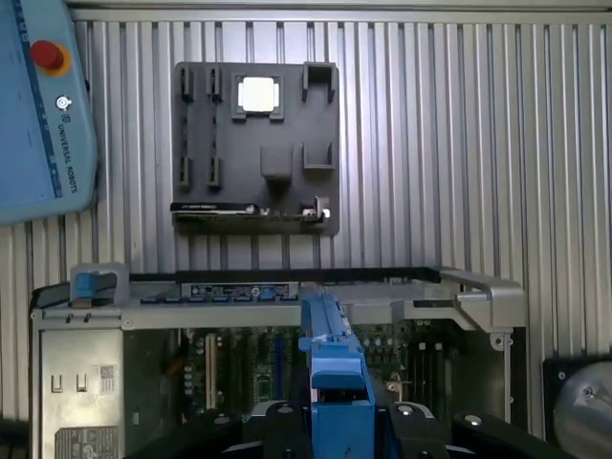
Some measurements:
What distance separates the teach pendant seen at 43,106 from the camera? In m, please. 0.429 m
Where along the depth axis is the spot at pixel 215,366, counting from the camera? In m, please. 0.449 m
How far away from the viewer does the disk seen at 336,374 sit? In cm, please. 12.5 cm
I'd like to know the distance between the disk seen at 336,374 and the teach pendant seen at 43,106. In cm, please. 47.7 cm
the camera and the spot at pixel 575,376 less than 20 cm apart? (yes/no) No
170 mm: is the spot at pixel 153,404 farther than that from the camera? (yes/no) Yes
